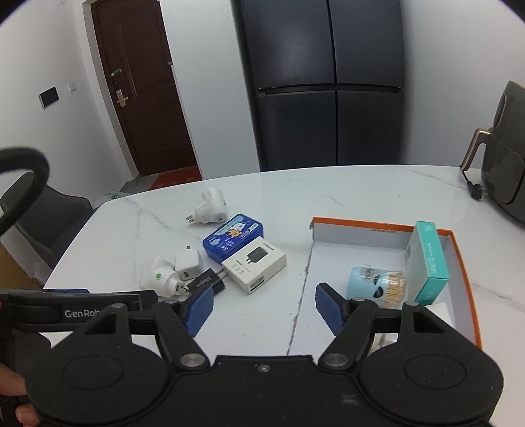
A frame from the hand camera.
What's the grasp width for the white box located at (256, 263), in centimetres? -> Approximately 7.8 centimetres.
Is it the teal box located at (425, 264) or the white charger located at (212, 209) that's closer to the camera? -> The teal box.
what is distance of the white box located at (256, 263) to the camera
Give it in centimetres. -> Approximately 34.5 centimetres.
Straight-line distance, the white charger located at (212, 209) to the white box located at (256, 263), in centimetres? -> Approximately 15.1 centimetres.
